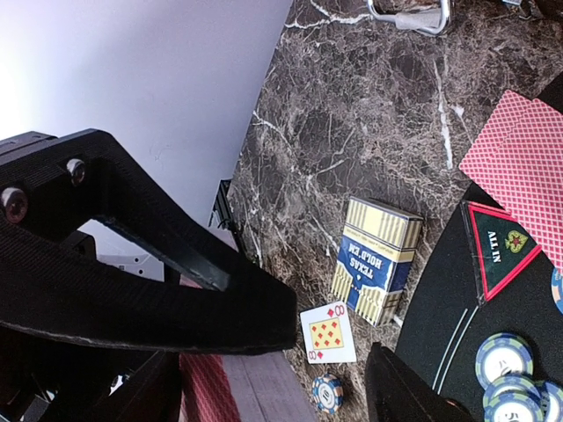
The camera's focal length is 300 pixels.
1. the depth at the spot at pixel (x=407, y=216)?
7.7 inches
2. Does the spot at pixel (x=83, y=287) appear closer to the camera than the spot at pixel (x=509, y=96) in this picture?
yes
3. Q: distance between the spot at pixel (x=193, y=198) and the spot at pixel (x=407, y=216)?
21.7 inches
